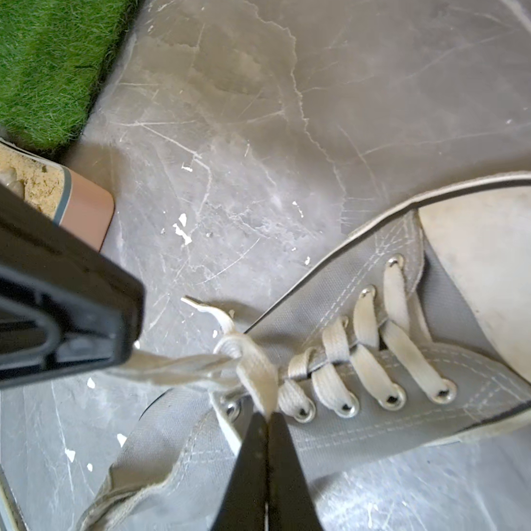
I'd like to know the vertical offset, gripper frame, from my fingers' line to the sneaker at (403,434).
Moving 23 millimetres down aligns it.
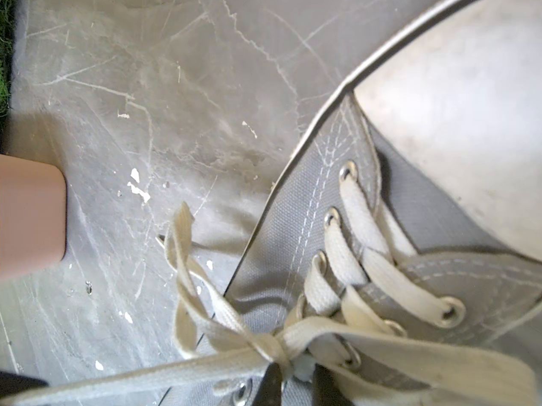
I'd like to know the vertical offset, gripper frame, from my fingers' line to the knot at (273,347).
Moving 13 millimetres up aligns it.
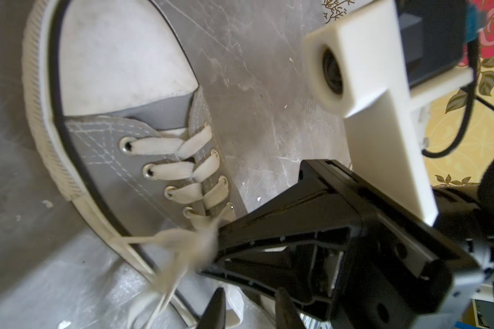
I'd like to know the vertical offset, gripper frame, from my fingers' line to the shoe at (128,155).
Moving 53 millimetres up aligns it.
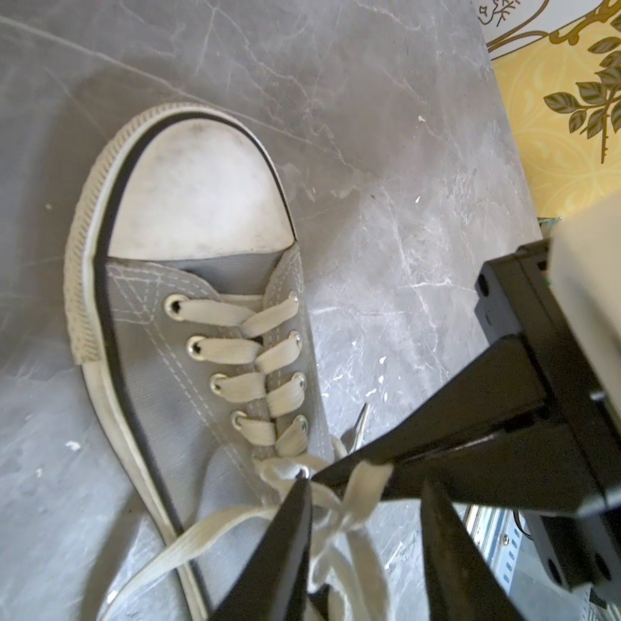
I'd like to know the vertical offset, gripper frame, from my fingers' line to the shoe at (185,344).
Moving 17 millimetres up aligns it.
